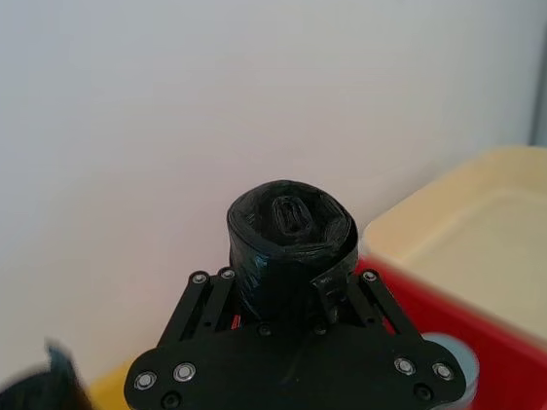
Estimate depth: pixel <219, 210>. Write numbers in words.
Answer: Fifteen inches
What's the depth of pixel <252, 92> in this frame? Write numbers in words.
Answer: Fifteen inches
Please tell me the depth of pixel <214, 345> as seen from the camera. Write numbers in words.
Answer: Four inches
